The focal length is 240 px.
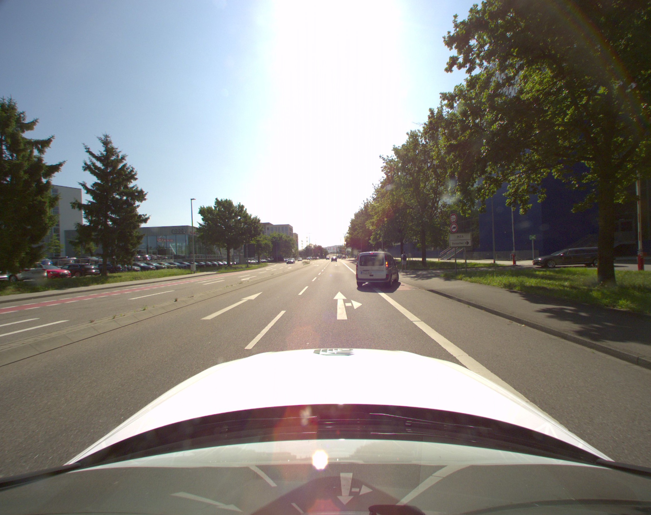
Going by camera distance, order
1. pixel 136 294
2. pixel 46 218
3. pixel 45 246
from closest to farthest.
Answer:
1. pixel 136 294
2. pixel 46 218
3. pixel 45 246

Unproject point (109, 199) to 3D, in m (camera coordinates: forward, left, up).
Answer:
(22.90, 20.71, 5.28)

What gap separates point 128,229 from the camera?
23.7 metres

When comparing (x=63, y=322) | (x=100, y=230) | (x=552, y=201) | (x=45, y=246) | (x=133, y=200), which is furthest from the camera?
(x=552, y=201)

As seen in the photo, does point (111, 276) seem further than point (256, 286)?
Yes

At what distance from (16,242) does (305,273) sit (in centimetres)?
1923

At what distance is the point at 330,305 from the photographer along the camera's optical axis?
25.7 ft

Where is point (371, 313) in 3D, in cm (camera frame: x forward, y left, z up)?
(657, -111, -154)

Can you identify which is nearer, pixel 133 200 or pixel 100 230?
pixel 100 230

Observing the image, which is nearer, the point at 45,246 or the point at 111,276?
the point at 45,246

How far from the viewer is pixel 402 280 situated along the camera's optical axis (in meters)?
15.4

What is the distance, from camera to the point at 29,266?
1612cm

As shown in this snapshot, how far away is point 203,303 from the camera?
8207mm

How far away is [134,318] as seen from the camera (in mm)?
5917

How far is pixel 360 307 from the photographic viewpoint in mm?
7289

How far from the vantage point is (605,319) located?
194 inches

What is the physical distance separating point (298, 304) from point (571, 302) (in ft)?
25.2

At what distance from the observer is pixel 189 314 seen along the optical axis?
6.70 metres

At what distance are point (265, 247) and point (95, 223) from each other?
1914 inches

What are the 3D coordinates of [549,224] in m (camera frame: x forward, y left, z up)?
(28.44, -25.65, 3.67)

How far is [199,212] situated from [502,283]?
2034 inches

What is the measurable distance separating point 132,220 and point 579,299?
30452 mm

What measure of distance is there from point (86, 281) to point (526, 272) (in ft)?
105
